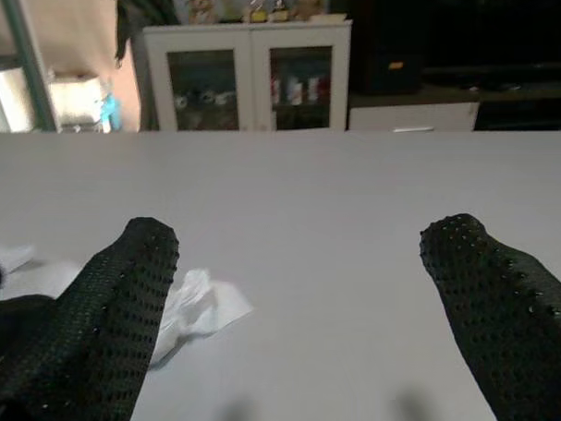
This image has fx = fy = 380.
The front-to-back separation from the spot at column 521, row 313 back to the spot at column 191, row 304 is 5.8 inches.
Relative to the camera, the spot at column 336, row 382 sits at a depth of 7.3 inches.
The z-distance from the camera to the spot at column 173, row 90 is 46.6 inches.
The distance from the camera to the spot at column 253, row 52 is 44.5 inches.
The spot at column 4, row 366 sits 2.1 inches from the camera.
